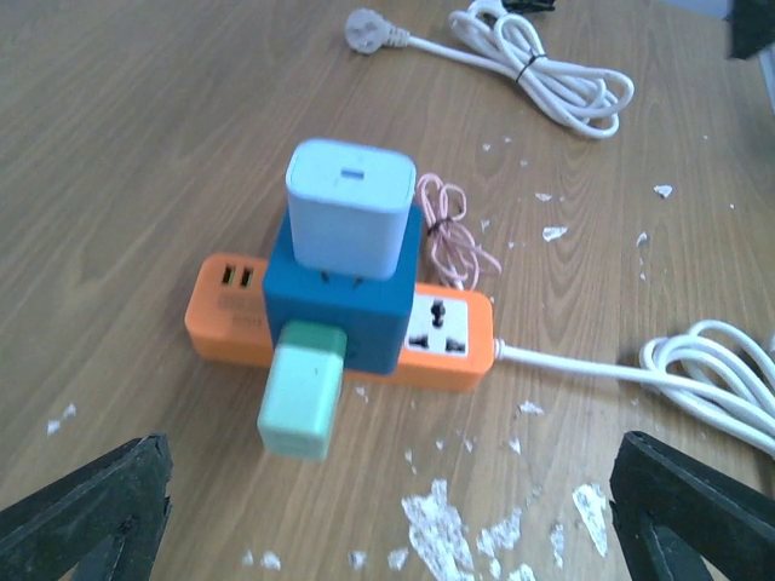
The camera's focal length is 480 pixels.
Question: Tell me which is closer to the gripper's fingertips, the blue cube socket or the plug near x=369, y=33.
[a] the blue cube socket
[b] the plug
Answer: a

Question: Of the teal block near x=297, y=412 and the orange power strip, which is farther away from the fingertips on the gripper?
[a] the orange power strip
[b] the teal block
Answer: a

